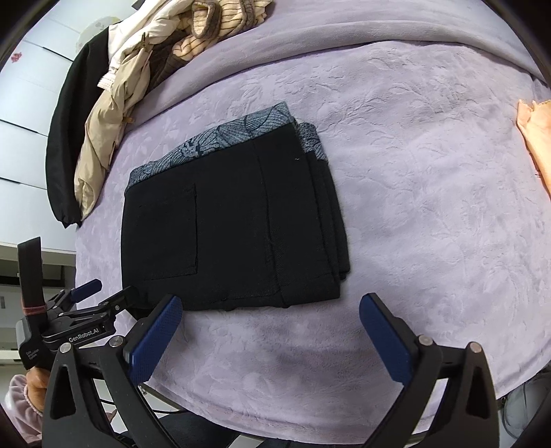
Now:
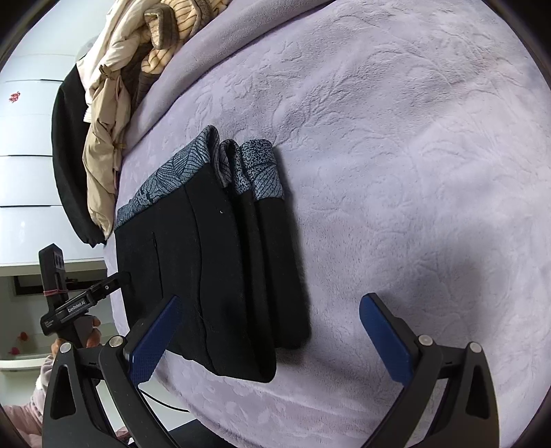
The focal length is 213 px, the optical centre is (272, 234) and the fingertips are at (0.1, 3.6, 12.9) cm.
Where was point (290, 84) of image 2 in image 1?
[332, 94]
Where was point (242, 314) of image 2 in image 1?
[319, 236]
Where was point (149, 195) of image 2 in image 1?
[199, 148]
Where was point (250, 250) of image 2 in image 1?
[318, 189]
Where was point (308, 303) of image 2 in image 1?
[347, 243]
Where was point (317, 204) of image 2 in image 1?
[351, 173]
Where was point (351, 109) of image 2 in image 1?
[373, 118]
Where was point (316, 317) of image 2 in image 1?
[355, 254]
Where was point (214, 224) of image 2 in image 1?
[287, 168]
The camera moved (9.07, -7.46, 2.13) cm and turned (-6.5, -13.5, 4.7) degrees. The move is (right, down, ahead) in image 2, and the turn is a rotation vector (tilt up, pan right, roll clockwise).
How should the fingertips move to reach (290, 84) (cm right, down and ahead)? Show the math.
Match in image 1: (332, 94)
Lens distortion: too large to triangulate
Estimated depth: about 15.4 cm
Right of the camera: about 1.6 cm
Down from the camera: about -13.4 cm
From the fingertips = (right, down, depth) - fingertips = (1.6, -13.4, 15.4) - (0.1, 3.6, 12.9) = (1.5, -17.0, 2.5) cm
Would the fingertips close on that exact spot? no
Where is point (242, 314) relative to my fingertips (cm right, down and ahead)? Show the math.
Match in image 1: (319, 236)
Lens distortion: small
Without the rotation = (319, 236) rotated by (6.5, 13.5, -4.7) degrees = (375, 204)
Shift in x = 375 - 242 = 133 px
Pixels from centre = 375 - 272 = 103 px
Depth = (focal length * move right - pixels from centre * move ahead) / shift = (213 * 9.07 - 103 * 2.13) / 133 = (1931.91 - 219.39) / 133 = 1712.52 / 133 = 12.9 cm
Right of the camera: about -1.9 cm
Down from the camera: about 5.1 cm
From the fingertips = (right, down, depth) - fingertips = (-1.9, 5.1, 12.9) - (0.1, 3.6, 12.9) = (-2.0, 1.5, 0.0) cm
Would the fingertips close on that exact spot? maybe
